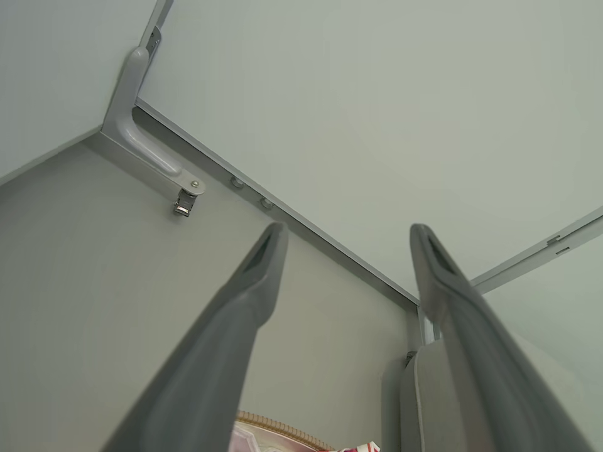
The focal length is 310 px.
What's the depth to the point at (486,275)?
0.823m

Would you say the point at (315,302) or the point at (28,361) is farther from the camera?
the point at (315,302)

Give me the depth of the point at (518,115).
0.571m

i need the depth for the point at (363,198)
0.768m

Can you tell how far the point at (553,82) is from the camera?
0.518m

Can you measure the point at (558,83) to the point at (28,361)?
0.967m

